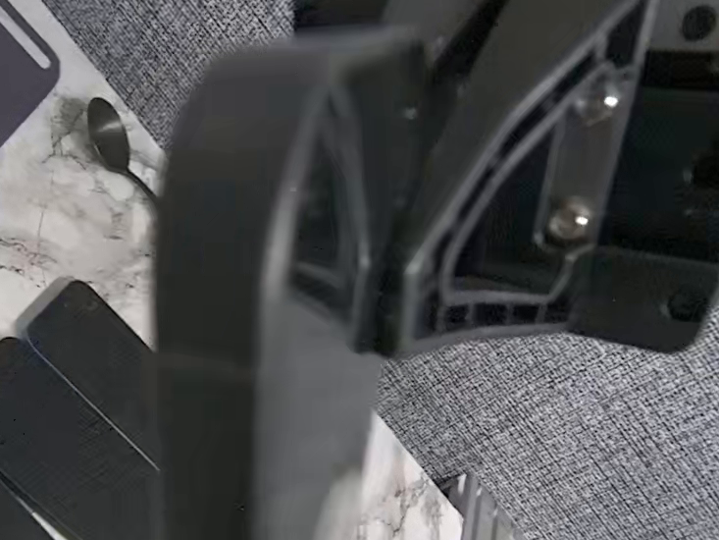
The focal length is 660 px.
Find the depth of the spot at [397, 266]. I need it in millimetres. 89 millimetres
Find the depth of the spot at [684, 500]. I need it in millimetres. 684 millimetres
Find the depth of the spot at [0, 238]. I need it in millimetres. 390 millimetres
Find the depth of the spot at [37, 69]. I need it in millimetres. 341 millimetres
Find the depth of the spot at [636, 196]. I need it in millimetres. 156 millimetres
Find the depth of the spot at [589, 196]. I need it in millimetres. 144 millimetres
